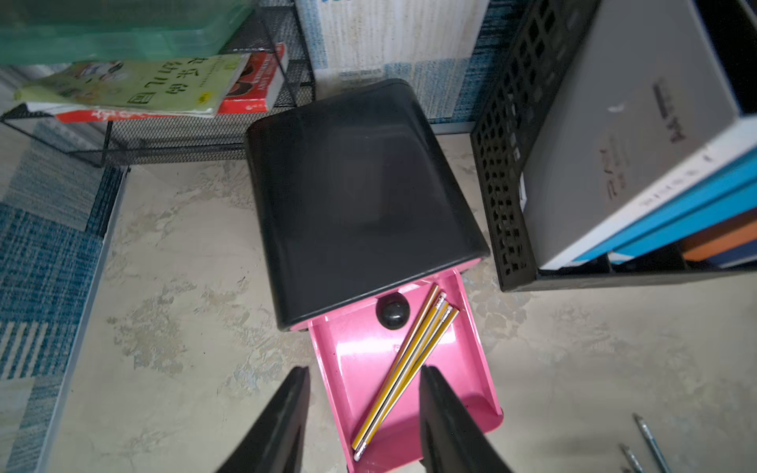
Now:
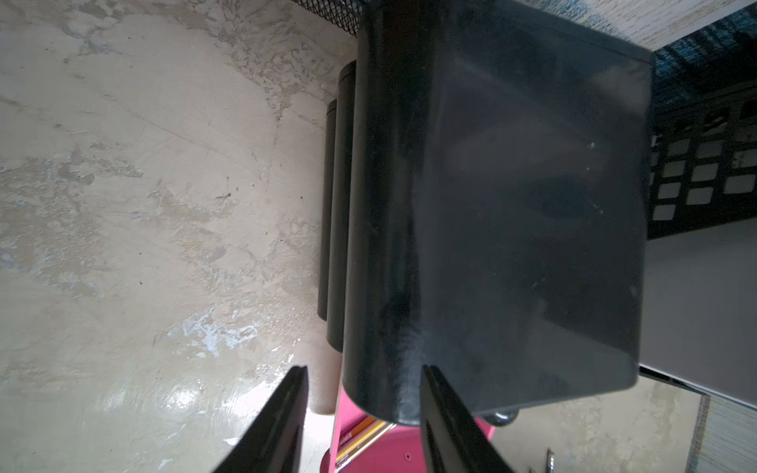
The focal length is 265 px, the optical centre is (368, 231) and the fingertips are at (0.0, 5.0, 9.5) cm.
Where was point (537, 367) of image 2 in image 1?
[398, 265]
